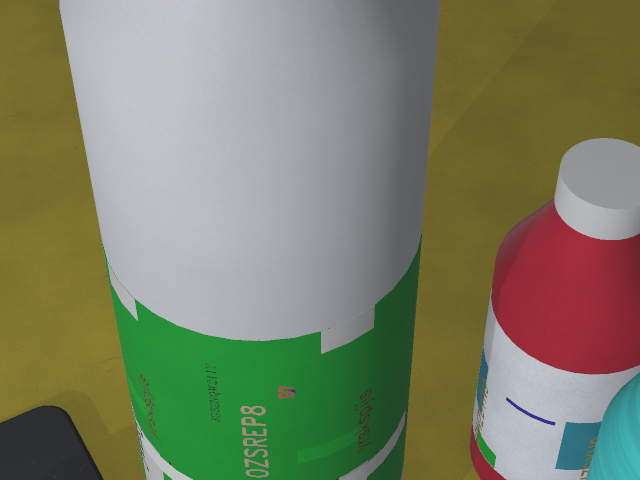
Depth of the bottle located at 561,321 from the viewer?
39.9 cm.
Please report how much more distance separates the camera from the spot at pixel 534,407 than from the spot at pixel 255,406.
It's 7.8 cm farther away.
What's the distance to the spot at pixel 310,152 from the camera position?
Approximately 28.6 cm.
how far is it the bottle located at 561,321 to the spot at pixel 310,152
~14.2 cm
In this picture, how far from the camera is the spot at pixel 452,313?
It's 53.8 cm away.
What's the range from the camera to the spot at pixel 117,407?
Around 50.6 cm.
the spot at pixel 27,477 or the spot at pixel 153,474 nearer to camera
The spot at pixel 153,474 is nearer.
how far away is the spot at pixel 27,477 from the spot at pixel 452,313
approx 18.1 cm
